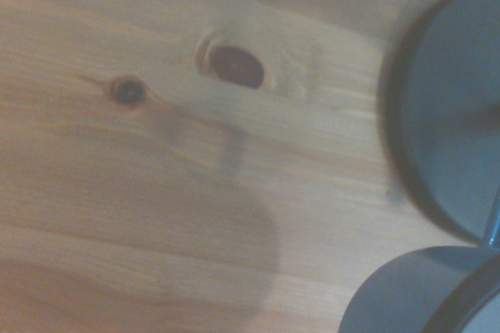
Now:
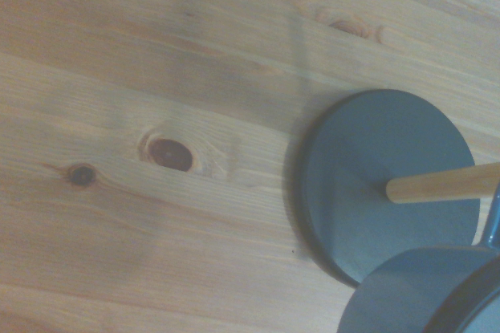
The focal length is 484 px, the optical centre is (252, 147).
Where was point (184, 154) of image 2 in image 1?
[254, 66]
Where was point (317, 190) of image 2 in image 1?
[422, 114]
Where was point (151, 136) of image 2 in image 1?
[212, 42]
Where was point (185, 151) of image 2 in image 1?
[255, 62]
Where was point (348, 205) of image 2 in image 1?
[460, 134]
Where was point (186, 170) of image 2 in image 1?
[256, 87]
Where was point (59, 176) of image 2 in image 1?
[101, 93]
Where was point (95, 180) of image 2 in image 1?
[144, 99]
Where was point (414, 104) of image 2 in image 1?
out of view
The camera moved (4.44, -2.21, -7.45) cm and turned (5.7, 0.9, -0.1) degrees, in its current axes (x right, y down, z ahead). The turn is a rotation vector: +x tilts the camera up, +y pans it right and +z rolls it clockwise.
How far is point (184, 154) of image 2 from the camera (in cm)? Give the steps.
In image 1: (254, 66)
Lens distortion: small
Corrected for the turn = (254, 66) rotated by (-5.7, -0.9, 0.1) degrees = (247, 115)
Parallax in x = 247 - 184 = 63 px
Pixels from centre = 247 - 252 = -5 px
Depth = (focal length × move right - pixels from centre × move ahead) / parallax = (484 × 4.44 - (-5) × (-7.45)) / 63 = (2148.96 - 37.25) / 63 = 2111.71 / 63 = 33.5 cm
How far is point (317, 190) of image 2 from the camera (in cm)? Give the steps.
In image 1: (422, 114)
Lens distortion: small
Corrected for the turn = (422, 114) rotated by (-5.7, -0.9, 0.1) degrees = (413, 163)
Parallax in x = 413 - 317 = 96 px
Pixels from centre = 413 - 252 = 161 px
Depth = (focal length × move right - pixels from centre × move ahead) / parallax = (484 × 4.44 - 161 × (-7.45)) / 96 = (2148.96 - (-1199.45)) / 96 = 3348.41 / 96 = 34.9 cm
